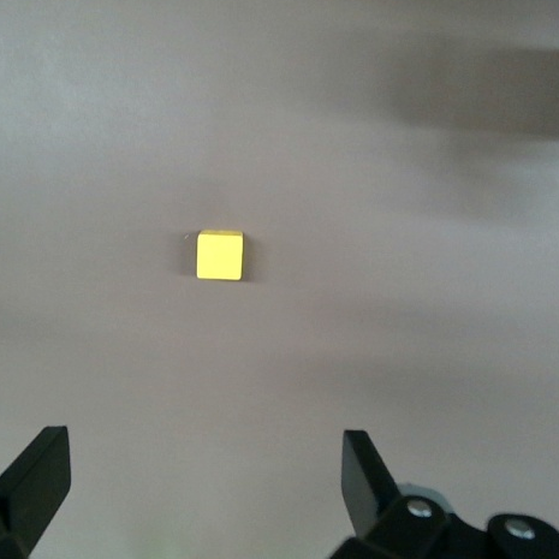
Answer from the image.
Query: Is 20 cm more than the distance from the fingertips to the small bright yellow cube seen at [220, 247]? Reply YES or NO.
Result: NO
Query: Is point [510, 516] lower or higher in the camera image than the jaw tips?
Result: lower
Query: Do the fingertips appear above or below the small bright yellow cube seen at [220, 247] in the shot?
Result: below
